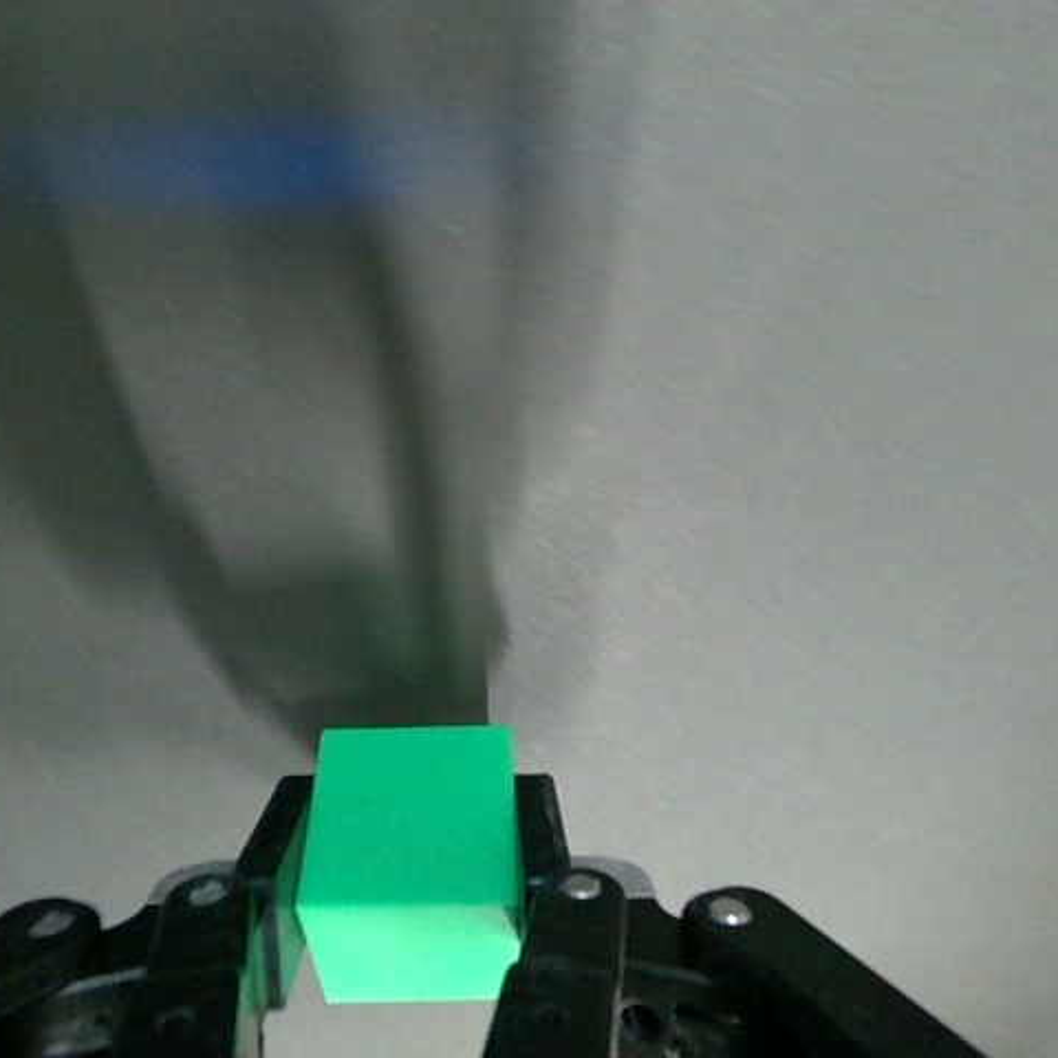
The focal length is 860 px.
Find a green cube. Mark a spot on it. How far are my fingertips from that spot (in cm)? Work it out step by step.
Where the fingertips would meet: at (418, 861), depth ≈ 16.4 cm
Green cube: at (411, 860), depth ≈ 13.2 cm
Ahead = object depth − fingertip depth = 13.2 − 16.4 = -3.2 cm
Right of the fingertips ≈ 0.1 cm
Down from the fingertips ≈ -1.2 cm
Straight-line distance = √(ahead² + right² + down²) = √((-3.2)² + 0.1² + (-1.2)²) = 3.4 cm
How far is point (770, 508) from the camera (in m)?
0.141
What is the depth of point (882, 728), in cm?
18.4
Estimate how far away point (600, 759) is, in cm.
18.1
